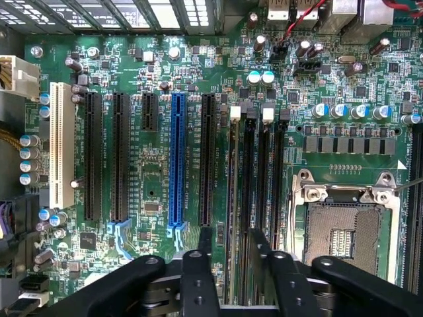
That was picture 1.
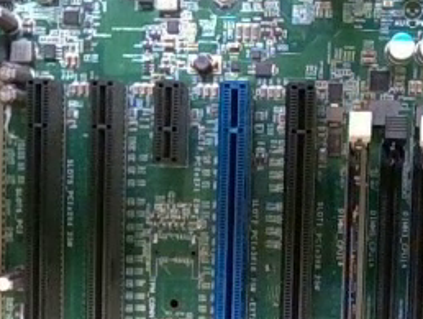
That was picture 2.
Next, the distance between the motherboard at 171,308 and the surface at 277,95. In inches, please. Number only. 3.0
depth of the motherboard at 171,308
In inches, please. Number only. 8.2
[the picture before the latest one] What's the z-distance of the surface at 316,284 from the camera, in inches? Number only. 3.8
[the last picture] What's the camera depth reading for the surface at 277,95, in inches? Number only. 8.1
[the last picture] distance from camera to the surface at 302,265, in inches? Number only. 7.8
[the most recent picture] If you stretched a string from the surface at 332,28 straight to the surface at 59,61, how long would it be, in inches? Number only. 3.5
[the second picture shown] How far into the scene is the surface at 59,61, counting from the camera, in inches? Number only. 8.7
